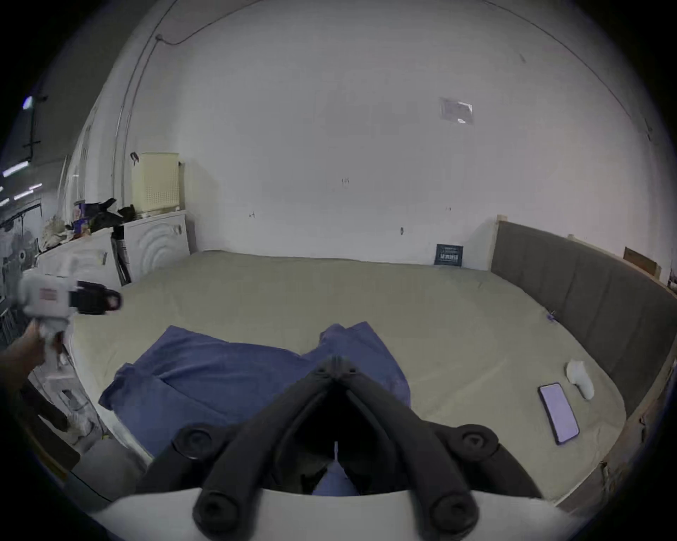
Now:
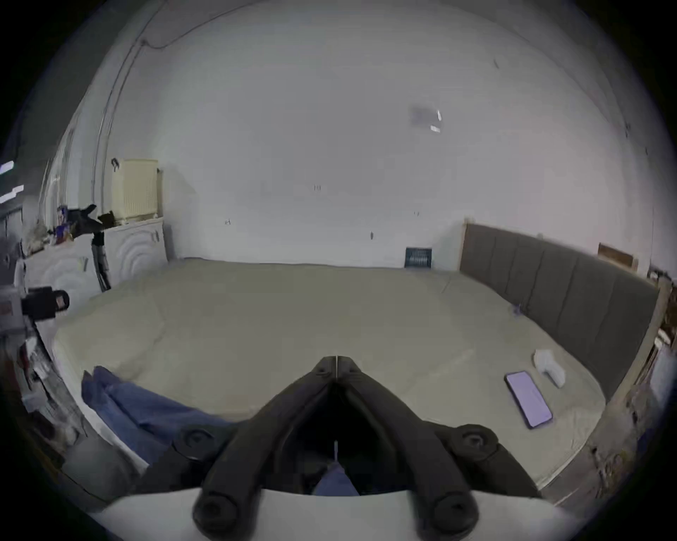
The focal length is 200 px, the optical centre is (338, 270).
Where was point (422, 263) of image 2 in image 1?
[452, 261]
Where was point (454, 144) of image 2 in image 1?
[484, 138]
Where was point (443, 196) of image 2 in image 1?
[475, 192]
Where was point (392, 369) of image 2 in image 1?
[426, 378]
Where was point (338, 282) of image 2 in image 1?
[366, 279]
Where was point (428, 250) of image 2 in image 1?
[459, 248]
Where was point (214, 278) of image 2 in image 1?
[238, 272]
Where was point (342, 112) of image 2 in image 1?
[368, 102]
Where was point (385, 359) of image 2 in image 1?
[418, 366]
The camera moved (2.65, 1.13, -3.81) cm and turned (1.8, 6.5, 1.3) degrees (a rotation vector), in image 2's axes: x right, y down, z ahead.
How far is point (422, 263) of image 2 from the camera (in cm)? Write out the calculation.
Same point in image 1: (452, 261)
Lens distortion: too large to triangulate
Depth ≈ 121.9 cm
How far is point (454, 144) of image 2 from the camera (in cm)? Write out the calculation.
Same point in image 1: (484, 138)
Lens distortion: too large to triangulate
Depth ≈ 96.8 cm
